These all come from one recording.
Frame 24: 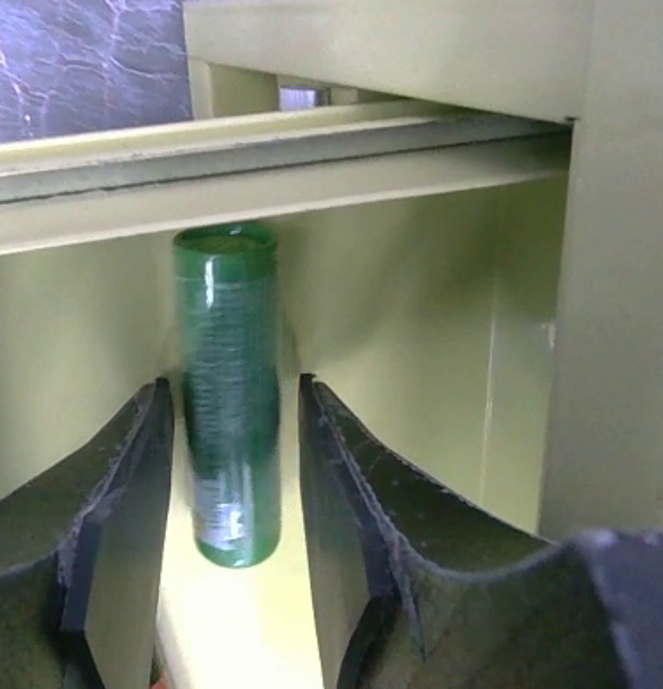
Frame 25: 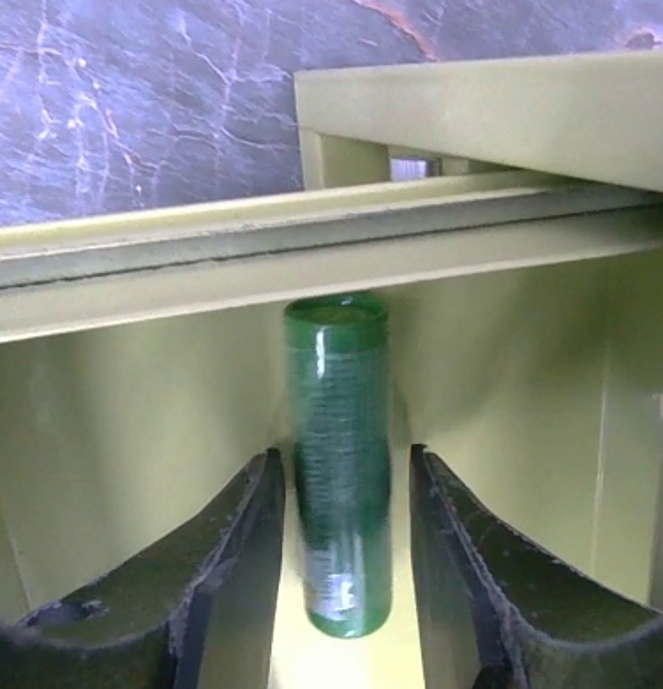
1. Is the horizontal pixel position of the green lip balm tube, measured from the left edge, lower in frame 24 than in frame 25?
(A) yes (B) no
(A)
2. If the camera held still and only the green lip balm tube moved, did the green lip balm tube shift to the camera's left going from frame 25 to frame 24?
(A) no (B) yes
(B)
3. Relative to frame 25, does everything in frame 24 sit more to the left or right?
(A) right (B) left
(B)
